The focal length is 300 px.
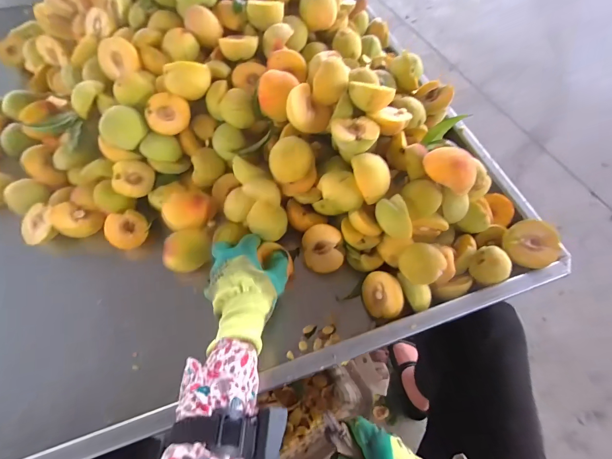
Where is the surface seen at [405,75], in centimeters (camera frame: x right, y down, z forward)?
(16.2, -25.1, 49.2)

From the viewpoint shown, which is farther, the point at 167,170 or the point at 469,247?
the point at 167,170

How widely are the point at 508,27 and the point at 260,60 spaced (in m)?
1.474

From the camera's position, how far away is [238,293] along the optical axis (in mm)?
356

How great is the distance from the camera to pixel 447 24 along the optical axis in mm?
1571

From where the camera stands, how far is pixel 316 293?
0.454 meters

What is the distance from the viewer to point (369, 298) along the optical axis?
43.5 cm

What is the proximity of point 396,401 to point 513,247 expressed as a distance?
523mm

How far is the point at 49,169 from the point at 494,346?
29.39 inches

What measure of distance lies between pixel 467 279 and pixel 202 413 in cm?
36.9

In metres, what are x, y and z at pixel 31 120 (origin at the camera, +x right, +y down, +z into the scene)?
(-0.444, -0.176, 0.488)

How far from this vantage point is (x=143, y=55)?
0.494 metres

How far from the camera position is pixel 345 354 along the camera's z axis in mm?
363

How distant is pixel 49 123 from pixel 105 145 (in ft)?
0.481

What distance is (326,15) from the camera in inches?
21.31

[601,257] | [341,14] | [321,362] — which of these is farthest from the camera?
[601,257]

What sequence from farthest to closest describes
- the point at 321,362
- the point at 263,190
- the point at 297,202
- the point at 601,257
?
the point at 601,257 → the point at 297,202 → the point at 263,190 → the point at 321,362

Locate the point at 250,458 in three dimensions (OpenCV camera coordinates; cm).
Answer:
(-5.1, 21.4, 28.1)

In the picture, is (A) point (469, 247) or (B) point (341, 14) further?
(B) point (341, 14)

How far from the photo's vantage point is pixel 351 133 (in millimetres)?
391

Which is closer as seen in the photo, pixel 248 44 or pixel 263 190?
pixel 263 190

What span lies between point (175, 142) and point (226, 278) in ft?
0.826

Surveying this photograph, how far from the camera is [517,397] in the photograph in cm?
40.5
